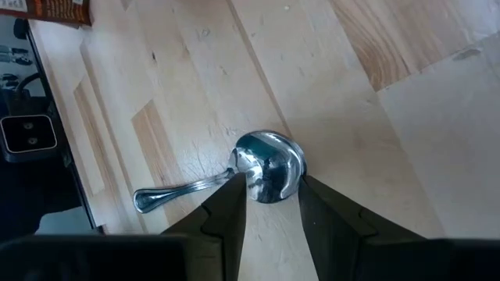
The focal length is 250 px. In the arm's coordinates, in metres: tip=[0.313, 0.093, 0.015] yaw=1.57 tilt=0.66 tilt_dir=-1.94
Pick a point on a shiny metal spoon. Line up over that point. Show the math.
Shiny metal spoon: pixel (266, 157)
Going straight down, the gripper lands at: (292, 175)
Gap right in the picture ≈ -0.013 m
Gap up in the picture ≈ 0.008 m
Picture right, in the arm's axes = (cos(yaw), sin(yaw)) = (cos(1.57), sin(1.57)) = (0.001, 1.000)
Picture up, in the arm's axes = (-sin(yaw), cos(yaw)) = (-1.000, 0.001)
Move = gap right × picture right + gap up × picture up = -0.013 × (0.001, 1.000) + 0.008 × (-1.000, 0.001) = (-0.008, -0.013) m
Target = tip + move = (0.313, 0.093) + (-0.008, -0.013) = (0.305, 0.080) m
Length of the move = √((-0.008)² + (-0.013)²) = 0.015 m
Lined up to begin with (within 0.02 m)? 0.015 < 0.02, so yes
